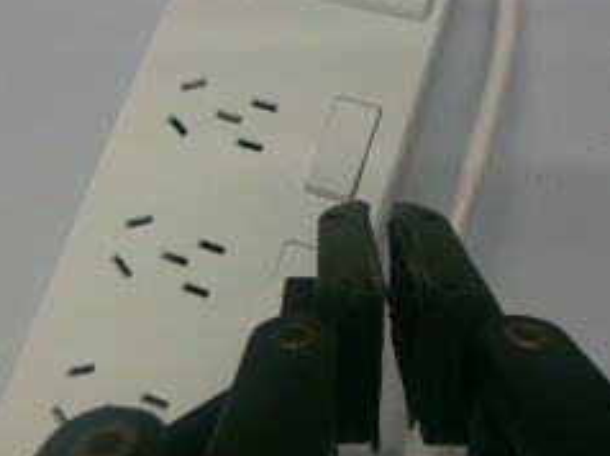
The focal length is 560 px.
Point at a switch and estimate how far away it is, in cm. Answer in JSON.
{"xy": [337, 170], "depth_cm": 15.4}
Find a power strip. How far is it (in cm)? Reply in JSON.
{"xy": [260, 134], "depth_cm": 16.1}
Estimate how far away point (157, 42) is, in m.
0.172
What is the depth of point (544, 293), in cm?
16.6
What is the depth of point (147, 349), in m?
0.152
